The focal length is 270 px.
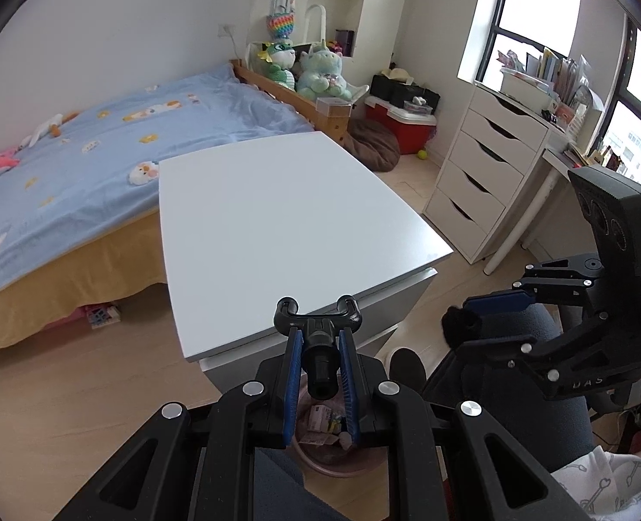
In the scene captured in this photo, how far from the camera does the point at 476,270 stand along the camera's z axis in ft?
3.357

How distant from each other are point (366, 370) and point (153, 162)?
631mm

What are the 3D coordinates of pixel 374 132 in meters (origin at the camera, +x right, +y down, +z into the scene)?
(0.323, -0.777, 1.471)

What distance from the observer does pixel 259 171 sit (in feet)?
1.323

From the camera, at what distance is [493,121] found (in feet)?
2.352

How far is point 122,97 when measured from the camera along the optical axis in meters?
0.921

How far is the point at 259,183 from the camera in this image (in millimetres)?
382

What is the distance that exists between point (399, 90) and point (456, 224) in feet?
3.116

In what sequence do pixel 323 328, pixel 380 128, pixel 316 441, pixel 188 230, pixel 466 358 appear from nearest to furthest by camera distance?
pixel 323 328, pixel 466 358, pixel 188 230, pixel 316 441, pixel 380 128

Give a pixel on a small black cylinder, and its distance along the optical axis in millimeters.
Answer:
(319,362), 107 millimeters

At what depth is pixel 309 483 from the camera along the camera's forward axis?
472mm

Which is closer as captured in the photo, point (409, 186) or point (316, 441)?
point (316, 441)

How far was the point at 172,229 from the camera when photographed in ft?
0.984

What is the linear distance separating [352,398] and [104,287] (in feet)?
2.305

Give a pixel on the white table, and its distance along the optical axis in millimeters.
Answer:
(283, 221), 329 millimeters

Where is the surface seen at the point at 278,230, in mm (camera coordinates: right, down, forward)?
(-50, -37, 318)

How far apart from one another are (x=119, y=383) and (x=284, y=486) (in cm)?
69.9

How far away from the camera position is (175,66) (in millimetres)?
1001

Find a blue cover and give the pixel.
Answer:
(80, 152)

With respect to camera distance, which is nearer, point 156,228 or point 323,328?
point 323,328
